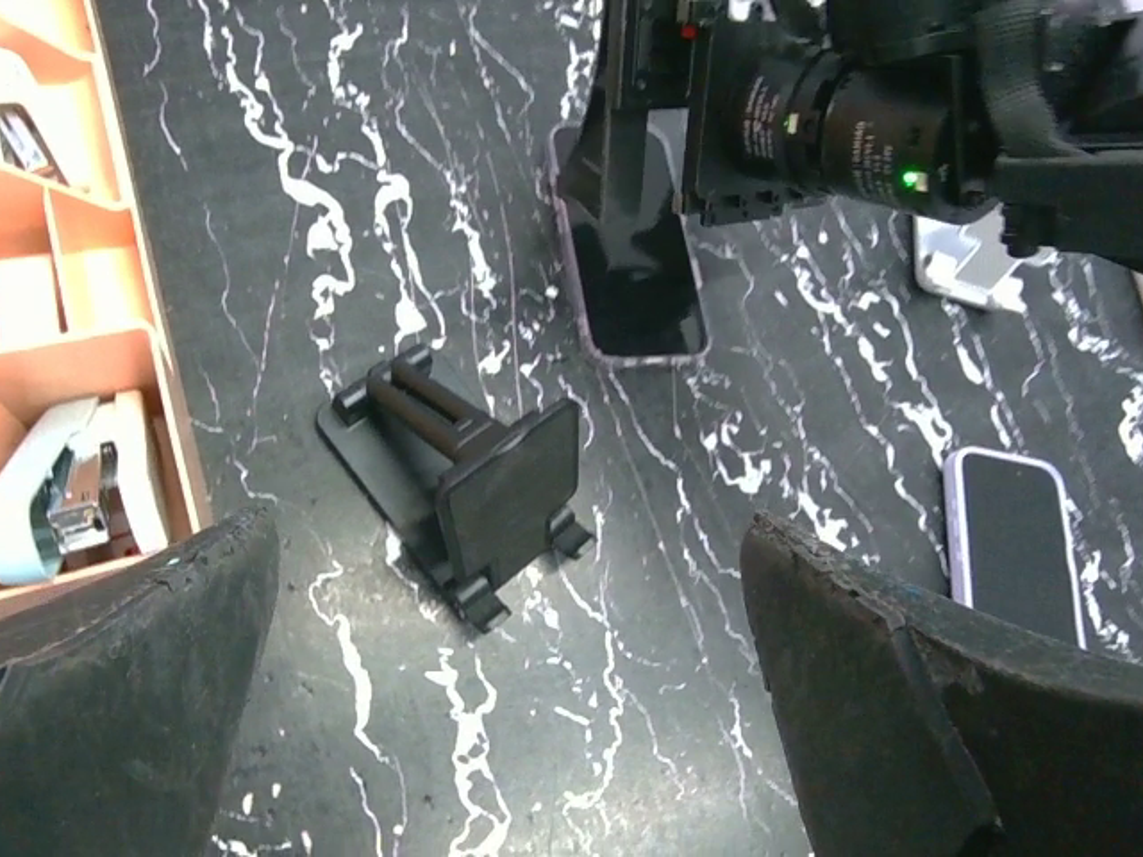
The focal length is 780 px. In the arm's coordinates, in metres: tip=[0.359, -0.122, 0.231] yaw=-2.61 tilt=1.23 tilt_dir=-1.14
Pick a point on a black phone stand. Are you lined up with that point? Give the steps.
Black phone stand: at (463, 477)
Going straight down, the gripper lands at: (389, 632)
Offset right in the picture ~ 0.013 m
Offset up in the picture ~ 0.044 m
Picture right, in the arm's axes = (cos(yaw), sin(yaw)) = (cos(-2.61), sin(-2.61)) = (-0.862, -0.507)
Picture up, in the arm's axes = (-sin(yaw), cos(yaw)) = (0.507, -0.862)
Move = offset right * picture right + offset up * picture up = 0.013 * (-0.862, -0.507) + 0.044 * (0.507, -0.862) = (0.011, -0.045) m
Goal = tip + move = (0.359, -0.122) + (0.011, -0.045) = (0.370, -0.167) m
Length of the move = sqrt(0.011**2 + (-0.045)**2) = 0.046 m
Lined up (within 0.02 m)? 0.046 >= 0.02, so no
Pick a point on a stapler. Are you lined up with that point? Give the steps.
Stapler: at (84, 456)
Going straight down, the gripper lands at: (389, 632)
Offset right in the picture ~ -0.118 m
Offset up in the picture ~ 0.053 m
Picture right, in the arm's axes = (cos(yaw), sin(yaw)) = (cos(-2.61), sin(-2.61)) = (-0.862, -0.507)
Picture up, in the arm's axes = (-sin(yaw), cos(yaw)) = (0.507, -0.862)
Move = offset right * picture right + offset up * picture up = -0.118 * (-0.862, -0.507) + 0.053 * (0.507, -0.862) = (0.129, 0.014) m
Goal = tip + move = (0.359, -0.122) + (0.129, 0.014) = (0.488, -0.108) m
Length of the move = sqrt(0.129**2 + 0.014**2) = 0.130 m
Lined up (within 0.02 m)? 0.130 >= 0.02, so no
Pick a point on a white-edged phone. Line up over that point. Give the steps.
White-edged phone: at (1015, 581)
Going straight down, the gripper lands at: (389, 632)
Offset right in the picture ~ 0.341 m
Offset up in the picture ~ 0.033 m
Picture right, in the arm's axes = (cos(yaw), sin(yaw)) = (cos(-2.61), sin(-2.61)) = (-0.862, -0.507)
Picture up, in the arm's axes = (-sin(yaw), cos(yaw)) = (0.507, -0.862)
Move = offset right * picture right + offset up * picture up = 0.341 * (-0.862, -0.507) + 0.033 * (0.507, -0.862) = (-0.277, -0.201) m
Goal = tip + move = (0.359, -0.122) + (-0.277, -0.201) = (0.082, -0.323) m
Length of the move = sqrt((-0.277)**2 + (-0.201)**2) = 0.342 m
Lined up before moving (within 0.02 m)? 0.342 >= 0.02, so no
